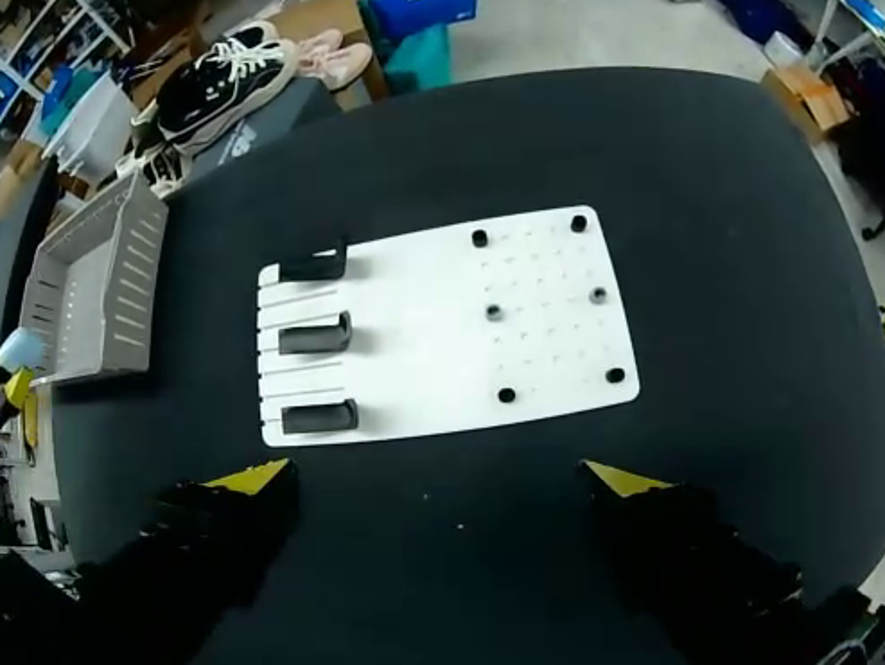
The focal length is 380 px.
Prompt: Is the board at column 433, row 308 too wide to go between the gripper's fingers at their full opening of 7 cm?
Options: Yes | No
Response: Yes

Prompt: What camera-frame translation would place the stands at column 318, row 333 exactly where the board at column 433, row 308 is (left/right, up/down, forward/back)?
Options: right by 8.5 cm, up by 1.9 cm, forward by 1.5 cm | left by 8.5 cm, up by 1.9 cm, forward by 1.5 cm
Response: right by 8.5 cm, up by 1.9 cm, forward by 1.5 cm

